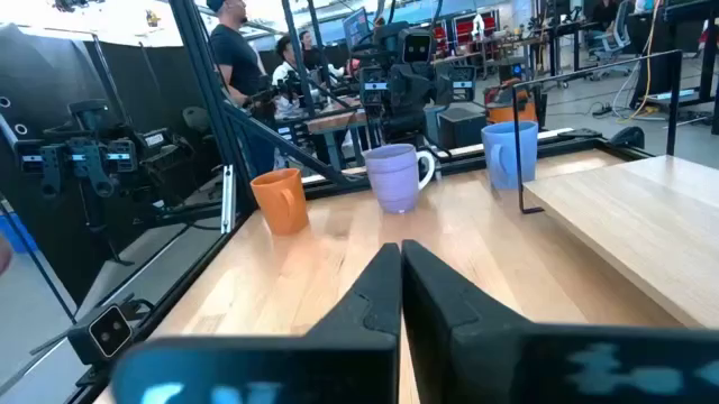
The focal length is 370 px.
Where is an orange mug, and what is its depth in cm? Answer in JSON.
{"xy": [278, 191], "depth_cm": 59.2}
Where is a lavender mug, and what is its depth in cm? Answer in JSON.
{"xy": [390, 161], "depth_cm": 57.0}
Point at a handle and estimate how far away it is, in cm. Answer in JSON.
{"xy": [422, 155], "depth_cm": 62.3}
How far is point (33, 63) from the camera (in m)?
2.402
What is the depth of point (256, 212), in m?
0.783
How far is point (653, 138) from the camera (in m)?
2.877
